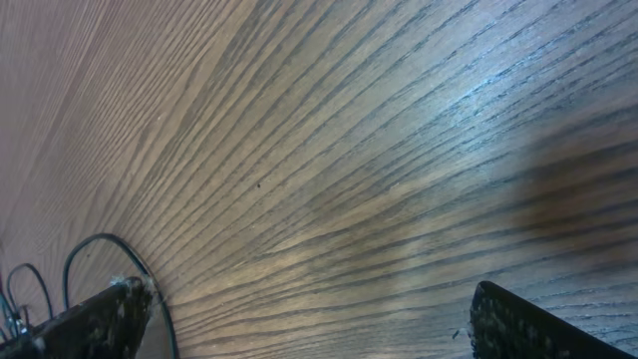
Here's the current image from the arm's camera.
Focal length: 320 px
how far away is the point at (x=246, y=262) from the camera in this shot
Use inches.
7.7
What distance separates the point at (x=583, y=96) from the point at (x=246, y=262) (inches)?
7.0
how much further is the point at (x=175, y=334) than the point at (x=236, y=49) from the cam
Use inches.
3.1
i need the depth for the point at (x=79, y=68)
Use inches.
11.0
delta depth the point at (x=39, y=146) vs the point at (x=166, y=317) (inches)?
3.9
What's the range from the camera to the point at (x=583, y=96) (inches)?
3.9
